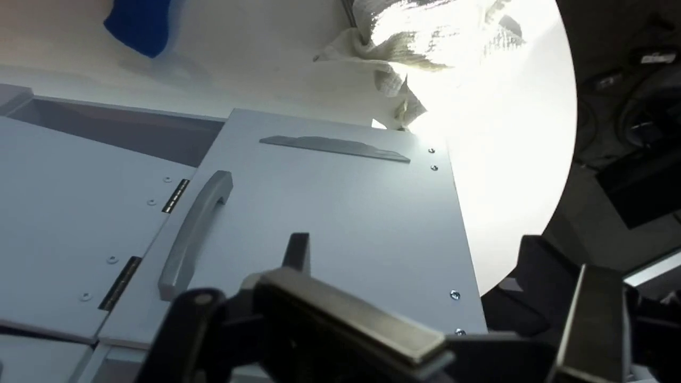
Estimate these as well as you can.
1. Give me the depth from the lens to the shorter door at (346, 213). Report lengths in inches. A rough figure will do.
About 14in
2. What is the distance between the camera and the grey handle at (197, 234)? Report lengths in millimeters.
About 293mm
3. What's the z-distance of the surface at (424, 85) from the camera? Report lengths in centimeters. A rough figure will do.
About 45cm
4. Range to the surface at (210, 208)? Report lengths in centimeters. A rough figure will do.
About 31cm
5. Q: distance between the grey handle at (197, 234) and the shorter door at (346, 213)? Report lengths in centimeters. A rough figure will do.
About 13cm
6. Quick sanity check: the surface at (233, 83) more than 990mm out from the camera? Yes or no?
No
